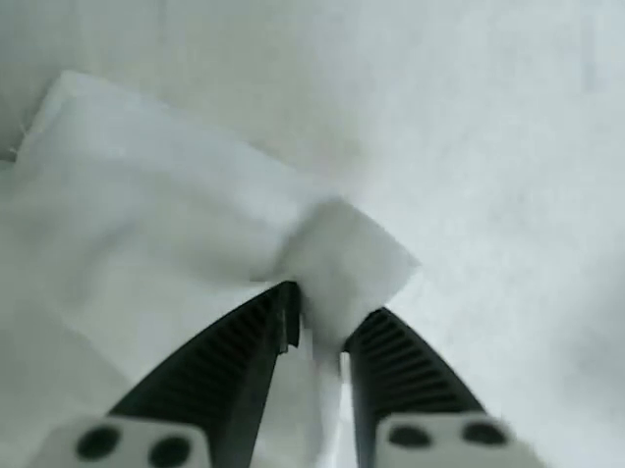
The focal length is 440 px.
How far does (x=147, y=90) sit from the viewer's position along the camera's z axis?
115mm

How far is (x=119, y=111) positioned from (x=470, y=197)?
9.8 centimetres

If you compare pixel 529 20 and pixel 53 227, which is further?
pixel 53 227

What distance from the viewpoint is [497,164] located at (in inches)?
4.67

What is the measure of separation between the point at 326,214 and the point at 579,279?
0.08m

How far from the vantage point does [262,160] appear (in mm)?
122

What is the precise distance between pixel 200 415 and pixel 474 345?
0.317ft

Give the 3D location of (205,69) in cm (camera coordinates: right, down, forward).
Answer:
(-2.7, -4.1, 11.2)

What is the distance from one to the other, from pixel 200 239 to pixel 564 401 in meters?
0.14

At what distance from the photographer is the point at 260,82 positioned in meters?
0.11

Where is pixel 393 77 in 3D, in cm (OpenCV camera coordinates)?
(2.0, -3.9, 11.0)

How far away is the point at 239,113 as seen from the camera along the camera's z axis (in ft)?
0.38

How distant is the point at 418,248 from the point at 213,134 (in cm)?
6.7

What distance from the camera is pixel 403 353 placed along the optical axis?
101 millimetres

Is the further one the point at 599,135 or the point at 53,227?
the point at 53,227

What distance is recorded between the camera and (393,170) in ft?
0.40

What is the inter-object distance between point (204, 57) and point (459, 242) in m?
0.09

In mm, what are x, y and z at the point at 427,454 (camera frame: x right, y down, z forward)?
(18, 35, 70)

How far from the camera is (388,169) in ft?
0.40

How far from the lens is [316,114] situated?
0.12 meters

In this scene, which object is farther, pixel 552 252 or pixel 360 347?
pixel 552 252
